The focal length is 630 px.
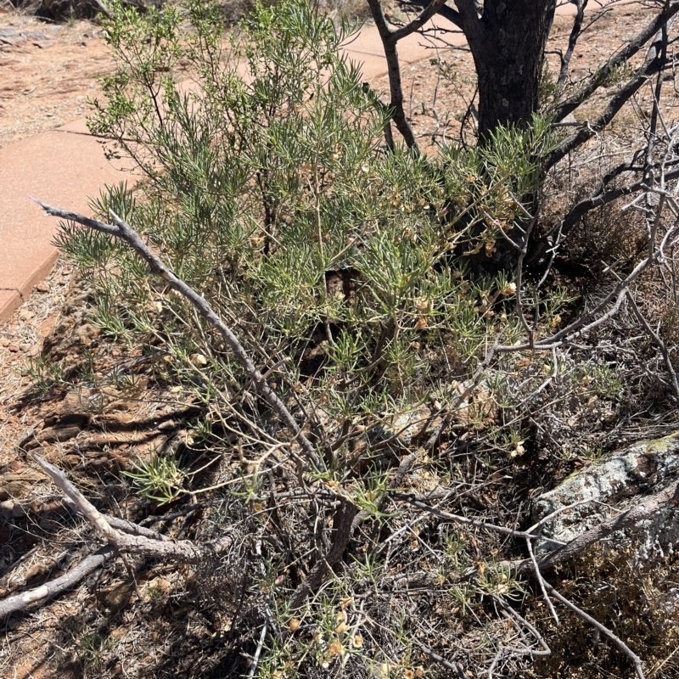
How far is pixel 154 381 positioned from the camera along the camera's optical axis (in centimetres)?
320

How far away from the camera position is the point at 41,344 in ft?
12.2

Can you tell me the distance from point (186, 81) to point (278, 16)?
4.87 meters

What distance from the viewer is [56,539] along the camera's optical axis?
9.80ft

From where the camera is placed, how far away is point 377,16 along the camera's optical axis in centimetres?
304

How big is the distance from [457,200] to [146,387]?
1.85 m

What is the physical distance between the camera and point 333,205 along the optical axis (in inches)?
86.0

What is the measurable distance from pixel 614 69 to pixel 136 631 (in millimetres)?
3229

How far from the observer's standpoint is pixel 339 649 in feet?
5.33

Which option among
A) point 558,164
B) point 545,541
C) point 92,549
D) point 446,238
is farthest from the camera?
point 558,164

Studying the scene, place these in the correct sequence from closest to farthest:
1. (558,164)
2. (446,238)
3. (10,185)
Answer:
(446,238) < (558,164) < (10,185)

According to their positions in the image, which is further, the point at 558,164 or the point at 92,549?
the point at 558,164

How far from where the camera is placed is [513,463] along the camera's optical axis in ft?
9.15

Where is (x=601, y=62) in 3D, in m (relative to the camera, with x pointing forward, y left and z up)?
(5.43, -2.25, 2.38)

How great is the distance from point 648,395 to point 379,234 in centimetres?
159

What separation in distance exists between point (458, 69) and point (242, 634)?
18.1ft

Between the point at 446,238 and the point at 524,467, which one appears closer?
the point at 446,238

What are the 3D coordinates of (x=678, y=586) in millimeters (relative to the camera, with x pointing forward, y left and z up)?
(2234, -1200, -872)

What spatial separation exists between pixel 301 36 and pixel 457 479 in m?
1.72

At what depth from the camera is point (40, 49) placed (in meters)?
8.80

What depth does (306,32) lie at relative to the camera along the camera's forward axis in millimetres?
1932

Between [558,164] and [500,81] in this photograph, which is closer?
[500,81]

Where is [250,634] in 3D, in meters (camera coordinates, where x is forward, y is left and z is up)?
(2.37, 0.33, -1.11)
